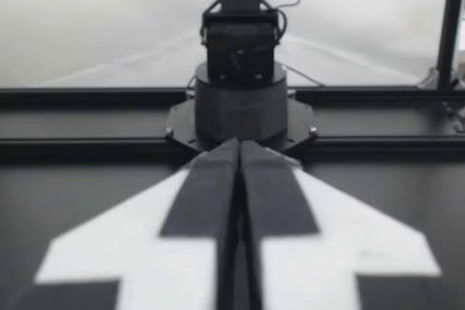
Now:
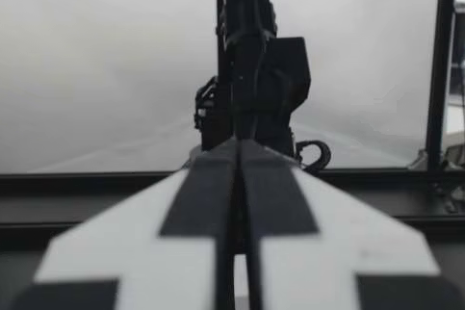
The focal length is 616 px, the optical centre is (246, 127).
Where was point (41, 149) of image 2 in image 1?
[44, 63]
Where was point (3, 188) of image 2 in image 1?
[7, 102]
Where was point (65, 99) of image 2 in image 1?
[67, 12]
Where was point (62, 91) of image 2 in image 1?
[63, 4]
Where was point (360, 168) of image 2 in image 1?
[368, 86]
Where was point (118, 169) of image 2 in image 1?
[123, 84]
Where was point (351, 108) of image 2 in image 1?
[362, 23]
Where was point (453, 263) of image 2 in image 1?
[459, 184]
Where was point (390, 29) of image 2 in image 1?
out of view
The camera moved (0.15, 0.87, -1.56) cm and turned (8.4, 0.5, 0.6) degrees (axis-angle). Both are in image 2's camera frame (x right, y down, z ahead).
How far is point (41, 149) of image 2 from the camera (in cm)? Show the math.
Match in image 1: (44, 63)
Lens distortion: small
With the camera's turn undone = (44, 63) rotated by (-8.4, -0.5, -0.6) degrees = (39, 156)
Disparity in y = 156 − 149 = 7 px, too small to triangulate
Depth ≈ 97.2 cm
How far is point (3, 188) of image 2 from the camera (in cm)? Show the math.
Match in image 1: (7, 102)
Lens distortion: small
With the camera's turn undone = (7, 102) rotated by (-8.4, -0.5, -0.6) degrees = (0, 195)
Disparity in y = 195 − 188 = 7 px, too small to triangulate
Depth ≈ 93.1 cm
